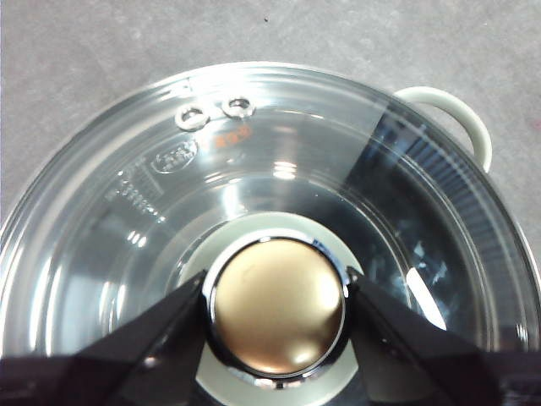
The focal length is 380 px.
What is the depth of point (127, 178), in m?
0.202
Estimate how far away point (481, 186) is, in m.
0.194
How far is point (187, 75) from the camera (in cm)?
20.4
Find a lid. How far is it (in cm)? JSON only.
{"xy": [224, 152], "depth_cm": 21.9}
